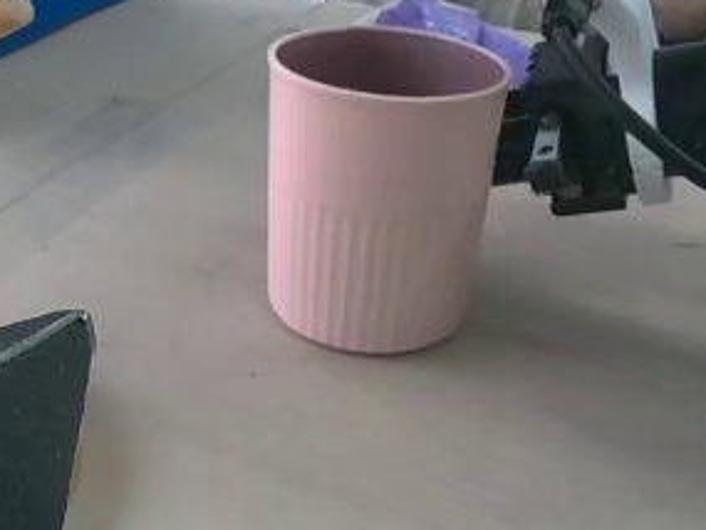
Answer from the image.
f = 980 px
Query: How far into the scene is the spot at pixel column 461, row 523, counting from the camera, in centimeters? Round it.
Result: 26 cm
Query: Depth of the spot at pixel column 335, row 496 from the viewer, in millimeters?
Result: 262 mm
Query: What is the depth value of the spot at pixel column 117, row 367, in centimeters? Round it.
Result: 30 cm
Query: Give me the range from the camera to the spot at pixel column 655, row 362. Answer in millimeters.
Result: 335 mm
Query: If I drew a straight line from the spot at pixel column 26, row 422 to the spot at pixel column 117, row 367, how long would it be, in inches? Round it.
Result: 9 in
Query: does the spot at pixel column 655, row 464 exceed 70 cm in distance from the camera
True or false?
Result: false
